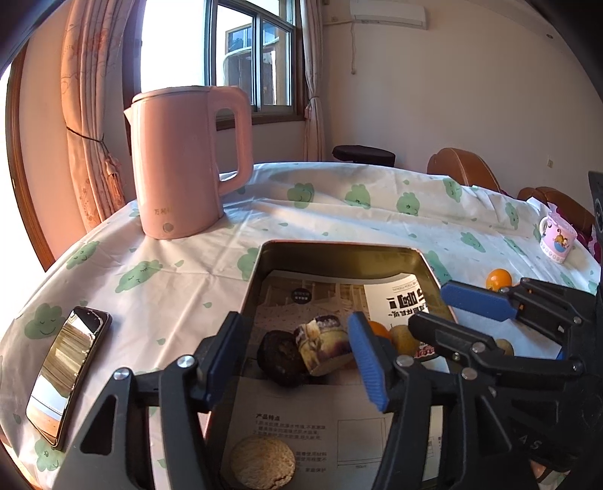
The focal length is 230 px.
Query: So how far away from us is the paper-wrapped roll seen at (323,348) in this picture?
Result: 12.3 cm
Query: What depth does the camera see the dark wrinkled fruit seen at (280,357) at?
Result: 13.2 cm
Query: Tell me by how much the spot at pixel (363,106) is farther from the camera than the spot at pixel (351,275).
Result: 175.7 cm
Query: how about the spot at pixel (478,167), is it farther than 70 cm from the camera
Answer yes or no.
Result: yes
Query: Now find how far the paper-wrapped roll seen at (323,348) is from the dark wrinkled fruit seen at (280,357).
Result: 2.8 cm
Query: Measure how much further back the spot at pixel (321,147) is relative to the spot at pixel (329,286).
Result: 194.4 cm
Query: Camera distance of the spot at pixel (302,286)?
Result: 21.9 cm
Query: How far away does the spot at pixel (221,296) sit from the point where this was shot?
Result: 21.0 cm
